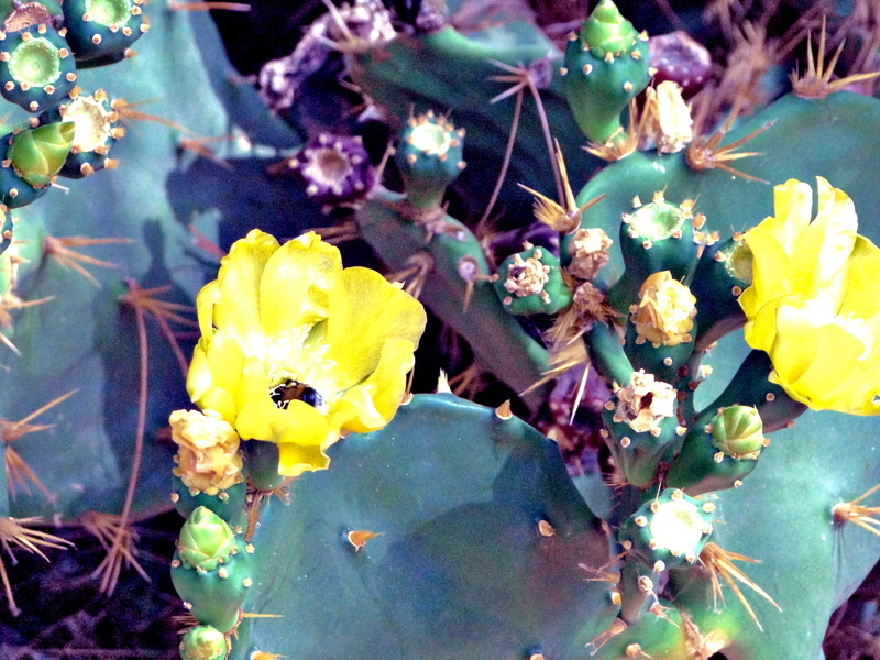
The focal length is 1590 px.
Determine the physical width of the green cactus nub at column 655, row 246.
[A] 1.5 in [B] 1.0 in [C] 2.5 in
B
Set the gripper width for the cactus bud at column 429, row 158: how wide is it?
[A] 1.7 in [B] 0.9 in
B
What would you say the width of the purple cactus fruit at column 334, row 168 is?
[A] 0.7 in [B] 1.2 in [C] 3.4 in [D] 2.0 in
B
The cactus bud at column 429, row 158 is how far from the camera?
[A] 20.4 in [B] 10.0 in
A
Confirm or deny: the yellow cactus flower at column 301, row 347 is wider than 4 in.
[A] No [B] Yes
A
depth of the green cactus nub at column 655, row 246
[A] 3.9 in [B] 17.7 in [C] 8.3 in [D] 1.8 in
B
